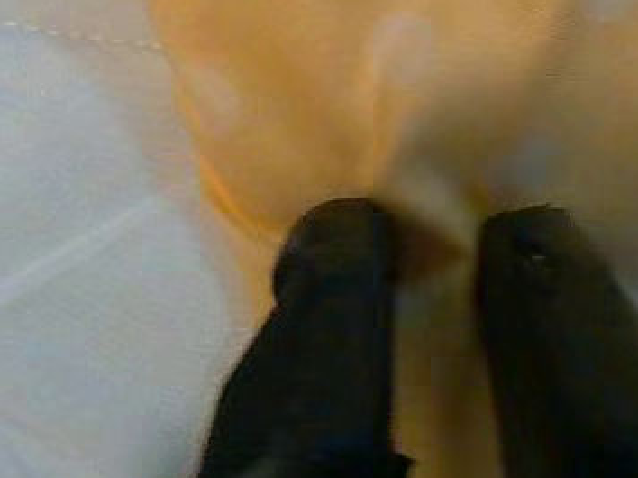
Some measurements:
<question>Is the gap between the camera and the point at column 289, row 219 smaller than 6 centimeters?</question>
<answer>no</answer>
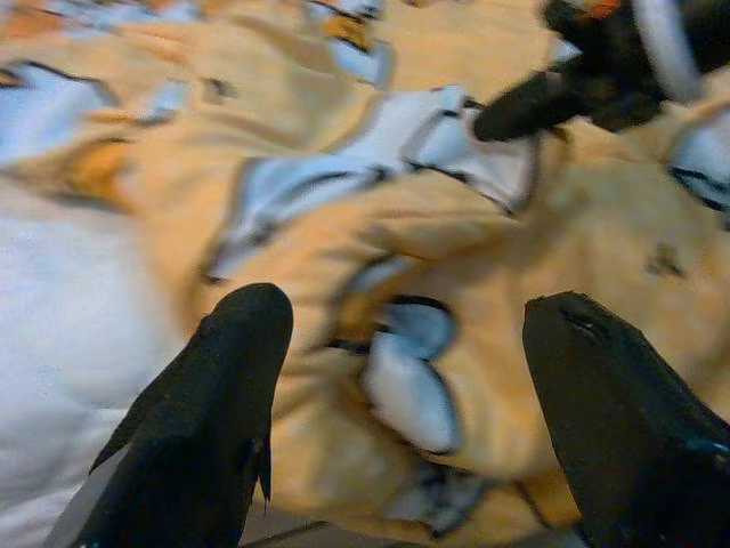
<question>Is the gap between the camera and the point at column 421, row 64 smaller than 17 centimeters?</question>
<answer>no</answer>
